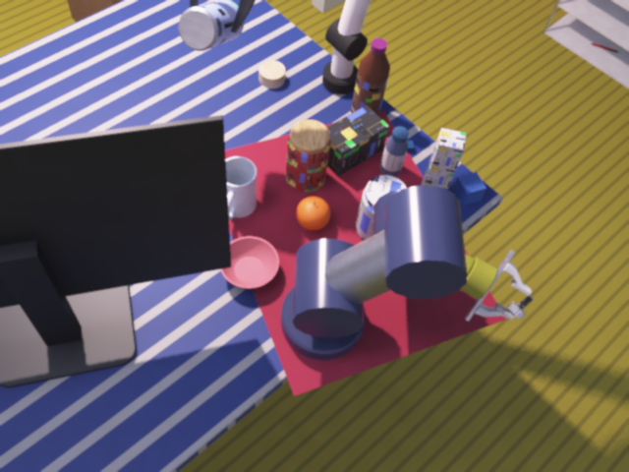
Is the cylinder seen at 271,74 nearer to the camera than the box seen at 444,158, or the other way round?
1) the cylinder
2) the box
2)
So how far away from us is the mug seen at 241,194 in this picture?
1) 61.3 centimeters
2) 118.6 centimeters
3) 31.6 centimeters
2)
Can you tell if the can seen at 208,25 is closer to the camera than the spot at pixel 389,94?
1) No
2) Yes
2)
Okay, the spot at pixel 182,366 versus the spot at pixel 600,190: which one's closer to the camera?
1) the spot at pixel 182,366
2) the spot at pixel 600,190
1)
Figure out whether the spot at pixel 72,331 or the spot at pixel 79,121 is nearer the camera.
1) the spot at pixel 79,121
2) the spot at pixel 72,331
2)
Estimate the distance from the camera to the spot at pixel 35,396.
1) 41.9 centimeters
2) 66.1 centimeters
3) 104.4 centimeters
3)
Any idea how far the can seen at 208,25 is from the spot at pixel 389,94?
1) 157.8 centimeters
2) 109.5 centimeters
1)
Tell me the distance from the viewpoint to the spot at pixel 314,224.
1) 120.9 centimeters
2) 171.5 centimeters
1)
